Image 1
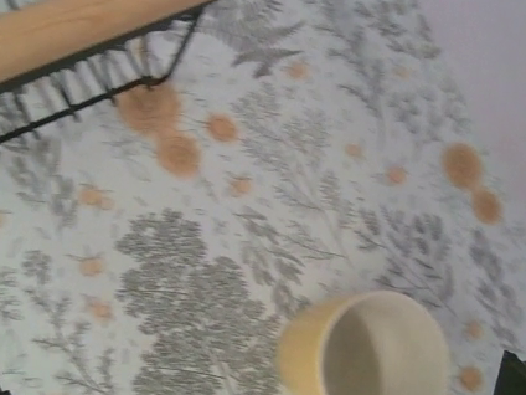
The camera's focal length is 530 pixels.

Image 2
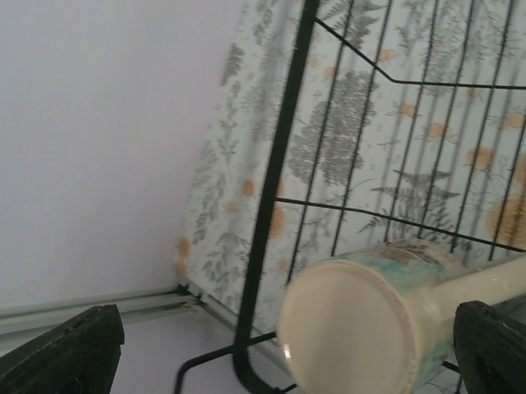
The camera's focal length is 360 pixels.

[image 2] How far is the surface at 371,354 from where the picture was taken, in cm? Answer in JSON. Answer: {"estimate_cm": 16.1}
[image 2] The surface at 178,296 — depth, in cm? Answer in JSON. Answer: {"estimate_cm": 52.0}
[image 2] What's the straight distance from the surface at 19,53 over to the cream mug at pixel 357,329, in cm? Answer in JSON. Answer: {"estimate_cm": 35.7}
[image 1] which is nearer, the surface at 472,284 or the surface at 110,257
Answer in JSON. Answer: {"estimate": "surface at 110,257"}
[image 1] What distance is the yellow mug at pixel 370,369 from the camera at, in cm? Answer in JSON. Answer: {"estimate_cm": 33.4}
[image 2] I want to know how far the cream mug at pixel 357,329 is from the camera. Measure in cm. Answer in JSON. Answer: {"estimate_cm": 16.6}
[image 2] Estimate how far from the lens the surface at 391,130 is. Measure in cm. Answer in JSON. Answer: {"estimate_cm": 33.0}
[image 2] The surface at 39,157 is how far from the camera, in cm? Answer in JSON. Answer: {"estimate_cm": 35.9}
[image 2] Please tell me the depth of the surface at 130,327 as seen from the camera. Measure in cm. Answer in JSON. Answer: {"estimate_cm": 44.1}
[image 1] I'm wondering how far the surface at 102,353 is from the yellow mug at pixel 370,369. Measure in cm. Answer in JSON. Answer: {"estimate_cm": 17.1}
